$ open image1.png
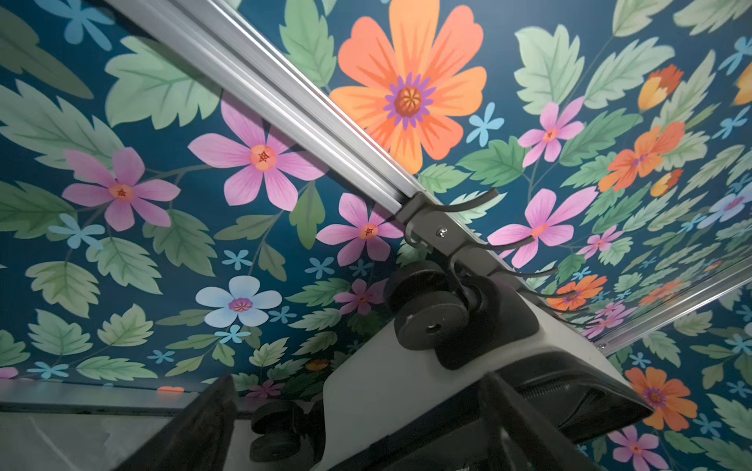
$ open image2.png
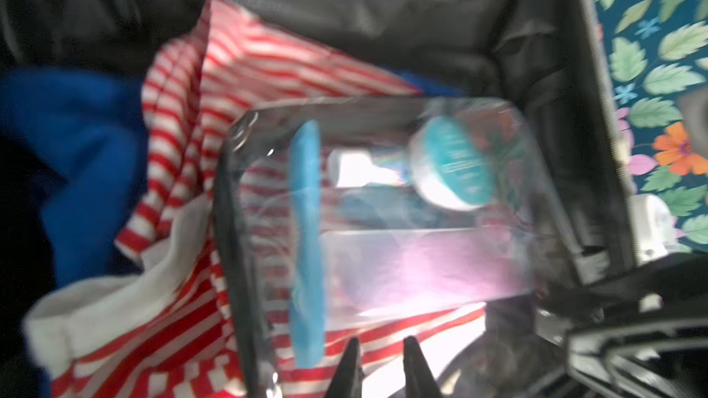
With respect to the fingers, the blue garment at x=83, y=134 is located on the left.
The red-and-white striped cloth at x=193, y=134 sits 159 mm from the gripper's fingertips.
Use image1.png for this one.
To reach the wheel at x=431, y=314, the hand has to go right.
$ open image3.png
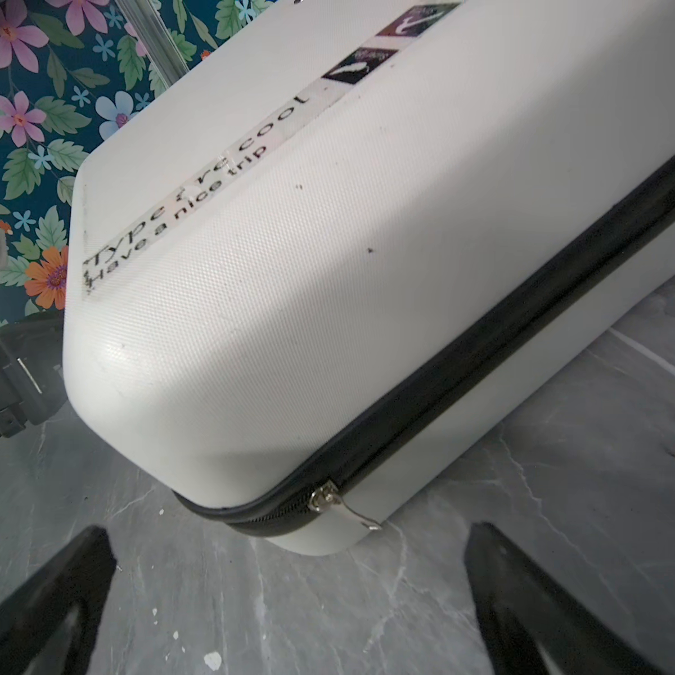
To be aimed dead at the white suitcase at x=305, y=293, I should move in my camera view up.
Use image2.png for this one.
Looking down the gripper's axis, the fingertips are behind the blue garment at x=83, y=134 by 84 mm.
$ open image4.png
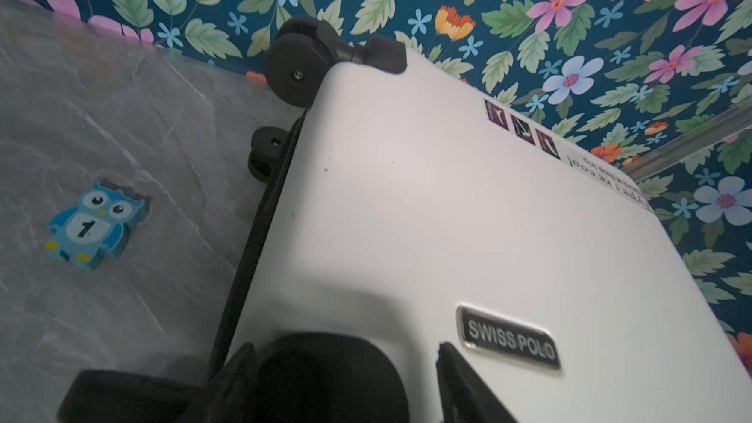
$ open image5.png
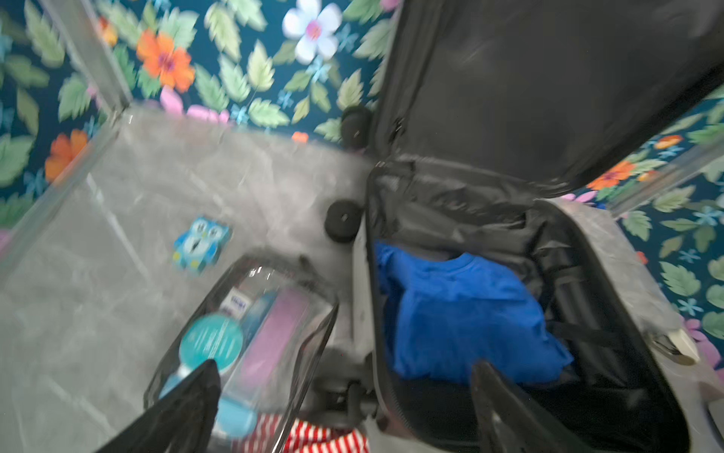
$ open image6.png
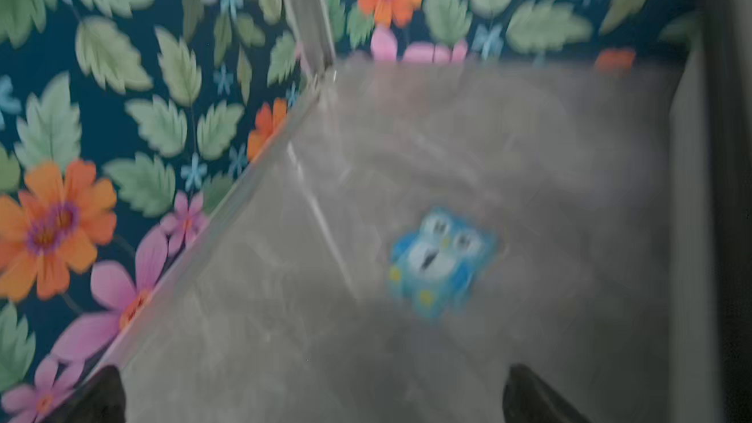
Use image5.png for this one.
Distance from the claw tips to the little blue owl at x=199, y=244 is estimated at 327 mm.
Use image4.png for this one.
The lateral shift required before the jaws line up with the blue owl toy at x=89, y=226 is 233 mm to the left.
